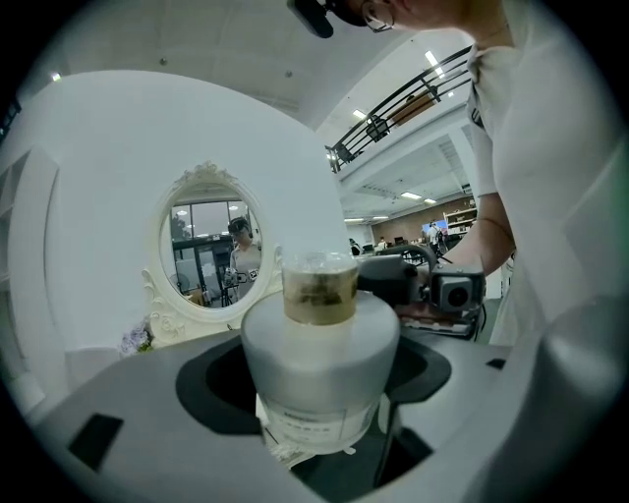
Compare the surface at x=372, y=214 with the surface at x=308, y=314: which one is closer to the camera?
The surface at x=308, y=314
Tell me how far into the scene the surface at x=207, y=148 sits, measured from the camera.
Around 53.8 centimetres
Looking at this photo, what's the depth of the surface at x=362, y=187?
Around 328.7 centimetres
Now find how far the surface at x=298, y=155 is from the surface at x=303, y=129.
Around 31.3 centimetres
